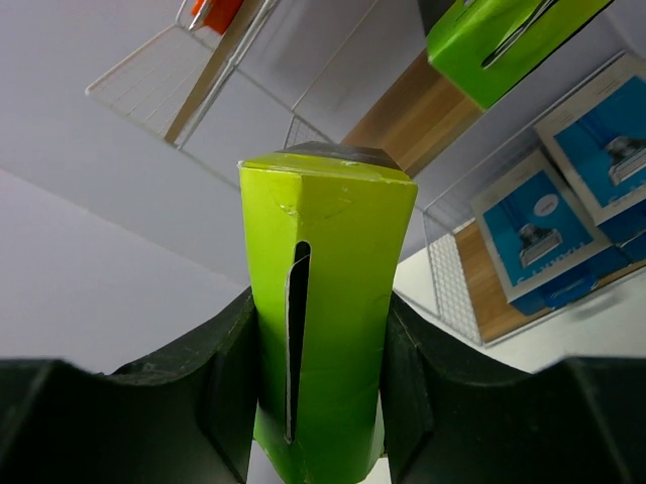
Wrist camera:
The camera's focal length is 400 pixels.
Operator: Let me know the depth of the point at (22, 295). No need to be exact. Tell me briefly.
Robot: 58 cm.
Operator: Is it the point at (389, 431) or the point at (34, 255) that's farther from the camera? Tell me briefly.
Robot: Looks like the point at (34, 255).
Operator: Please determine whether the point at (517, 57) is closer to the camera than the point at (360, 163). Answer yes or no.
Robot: no
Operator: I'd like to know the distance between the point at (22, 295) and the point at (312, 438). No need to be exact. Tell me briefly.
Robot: Around 64 cm.
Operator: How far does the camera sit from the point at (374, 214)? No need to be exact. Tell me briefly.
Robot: Roughly 10 cm.
